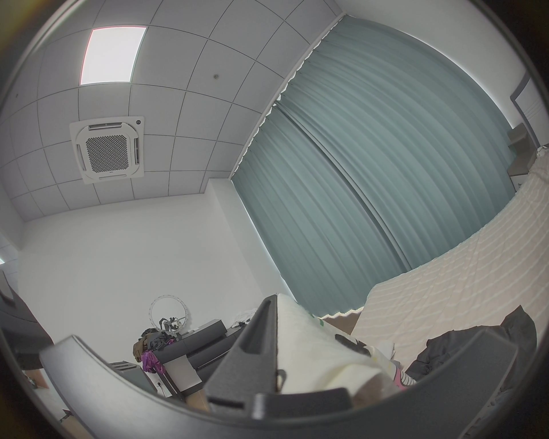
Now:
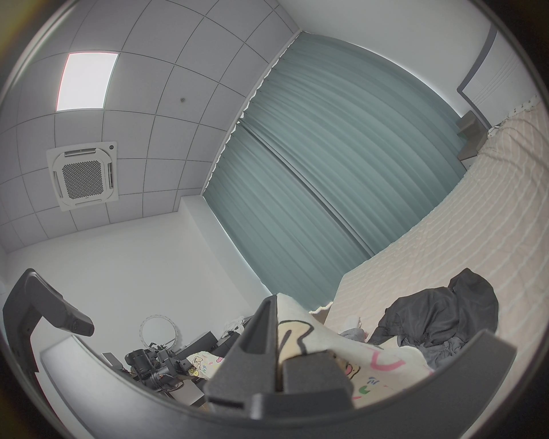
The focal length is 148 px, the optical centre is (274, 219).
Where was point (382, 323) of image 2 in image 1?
[422, 358]
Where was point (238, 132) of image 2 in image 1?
[274, 115]
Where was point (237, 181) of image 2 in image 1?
[268, 167]
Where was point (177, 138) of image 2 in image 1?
[209, 116]
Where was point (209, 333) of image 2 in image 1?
[219, 321]
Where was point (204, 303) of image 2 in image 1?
[219, 289]
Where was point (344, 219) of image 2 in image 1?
[384, 223]
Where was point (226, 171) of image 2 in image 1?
[258, 156]
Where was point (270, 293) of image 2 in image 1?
[289, 289]
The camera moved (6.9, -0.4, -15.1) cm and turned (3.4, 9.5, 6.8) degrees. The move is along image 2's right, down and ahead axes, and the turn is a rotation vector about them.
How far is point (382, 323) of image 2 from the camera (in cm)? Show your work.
Same point in image 1: (422, 358)
Lens distortion: too large to triangulate
Estimated depth: about 43.6 cm
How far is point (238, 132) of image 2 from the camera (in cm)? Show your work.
Same point in image 1: (274, 115)
Lens distortion: too large to triangulate
Estimated depth: about 206.9 cm
